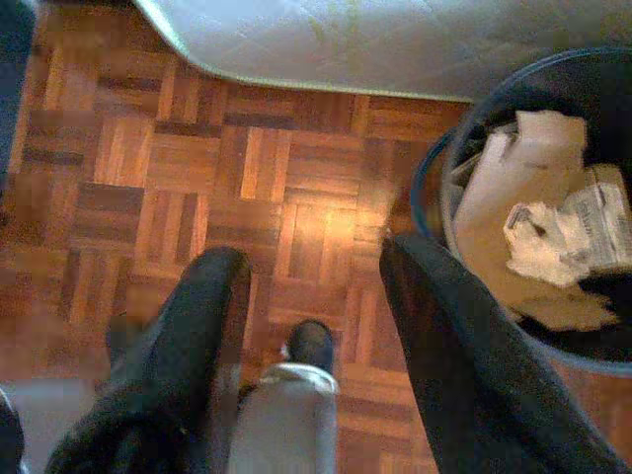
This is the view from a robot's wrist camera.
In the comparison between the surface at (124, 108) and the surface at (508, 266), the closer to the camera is the surface at (508, 266).
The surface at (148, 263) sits 0.702 m from the camera.
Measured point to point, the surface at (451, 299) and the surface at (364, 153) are 0.628 m apart.
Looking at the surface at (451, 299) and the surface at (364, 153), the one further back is the surface at (364, 153).
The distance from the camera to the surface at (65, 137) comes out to 0.730 m.
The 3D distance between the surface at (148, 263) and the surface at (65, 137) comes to 0.282 m.
